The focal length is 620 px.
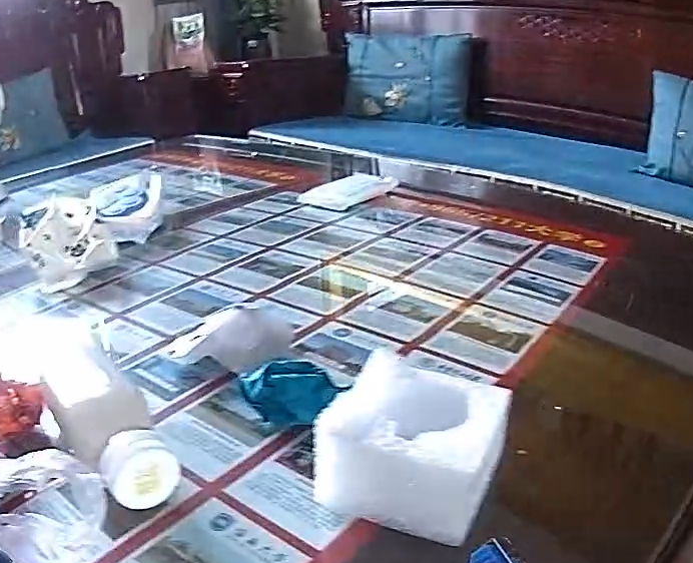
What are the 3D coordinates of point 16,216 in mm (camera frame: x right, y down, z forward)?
(-538, -124, 915)

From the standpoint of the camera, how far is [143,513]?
0.304 m

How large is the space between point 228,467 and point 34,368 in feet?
0.721

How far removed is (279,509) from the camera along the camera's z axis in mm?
310

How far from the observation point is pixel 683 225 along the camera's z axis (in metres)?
1.072

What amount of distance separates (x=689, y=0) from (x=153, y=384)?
1.703 metres

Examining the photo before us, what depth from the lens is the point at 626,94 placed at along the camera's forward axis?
5.286 ft

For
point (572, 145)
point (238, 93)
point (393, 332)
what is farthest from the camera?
point (238, 93)

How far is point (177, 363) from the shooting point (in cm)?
45.6

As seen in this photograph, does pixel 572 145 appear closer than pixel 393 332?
No

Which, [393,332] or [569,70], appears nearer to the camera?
[393,332]

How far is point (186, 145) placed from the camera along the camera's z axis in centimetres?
139.2

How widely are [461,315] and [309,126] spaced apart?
1581 mm

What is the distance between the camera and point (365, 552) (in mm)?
283

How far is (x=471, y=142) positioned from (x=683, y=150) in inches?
23.19

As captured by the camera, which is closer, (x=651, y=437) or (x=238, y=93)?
(x=651, y=437)

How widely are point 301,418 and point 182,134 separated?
179.0 centimetres

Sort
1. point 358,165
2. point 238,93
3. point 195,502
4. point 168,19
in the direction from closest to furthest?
point 195,502
point 358,165
point 238,93
point 168,19

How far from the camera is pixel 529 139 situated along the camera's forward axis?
1731mm

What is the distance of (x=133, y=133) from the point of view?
2.025 m

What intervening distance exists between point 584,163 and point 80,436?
57.73 inches

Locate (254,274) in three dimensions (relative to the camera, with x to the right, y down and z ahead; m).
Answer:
(-0.092, -0.007, 0.617)

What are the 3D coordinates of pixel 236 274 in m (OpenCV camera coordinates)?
(-0.111, -0.007, 0.619)
